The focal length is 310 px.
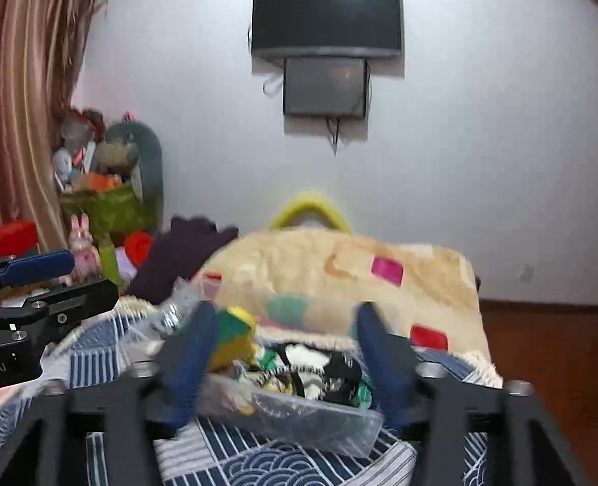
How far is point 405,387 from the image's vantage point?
0.075 metres

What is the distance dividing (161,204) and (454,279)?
1.663m

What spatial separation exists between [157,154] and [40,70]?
0.994 m

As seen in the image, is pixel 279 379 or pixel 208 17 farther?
pixel 208 17

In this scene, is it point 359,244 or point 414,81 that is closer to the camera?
point 359,244

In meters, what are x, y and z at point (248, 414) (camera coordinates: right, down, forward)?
(-0.041, 0.148, 0.240)

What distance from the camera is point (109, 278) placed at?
974 millimetres

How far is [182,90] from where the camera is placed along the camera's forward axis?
60.22 inches

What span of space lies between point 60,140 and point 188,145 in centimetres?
92.8

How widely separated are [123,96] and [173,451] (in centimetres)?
203.4

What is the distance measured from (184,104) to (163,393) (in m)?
1.794

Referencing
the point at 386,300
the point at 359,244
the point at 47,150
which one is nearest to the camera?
the point at 386,300

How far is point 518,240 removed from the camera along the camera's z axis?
1.409 m

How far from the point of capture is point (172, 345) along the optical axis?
3.62 inches

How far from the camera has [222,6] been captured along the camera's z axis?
131.1 cm

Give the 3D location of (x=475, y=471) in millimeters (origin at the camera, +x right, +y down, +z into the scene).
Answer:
(150, 192, 180)

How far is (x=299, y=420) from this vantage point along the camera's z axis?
0.730 ft

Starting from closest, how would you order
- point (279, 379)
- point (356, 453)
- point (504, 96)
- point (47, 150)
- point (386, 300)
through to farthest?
1. point (356, 453)
2. point (279, 379)
3. point (386, 300)
4. point (504, 96)
5. point (47, 150)

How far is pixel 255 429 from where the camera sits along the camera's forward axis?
0.814ft

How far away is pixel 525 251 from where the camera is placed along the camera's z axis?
141.8 cm

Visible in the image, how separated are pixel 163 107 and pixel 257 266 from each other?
135.0 centimetres

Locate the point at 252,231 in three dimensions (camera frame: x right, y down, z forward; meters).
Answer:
(-0.258, -0.066, 1.738)

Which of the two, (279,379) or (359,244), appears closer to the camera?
(279,379)
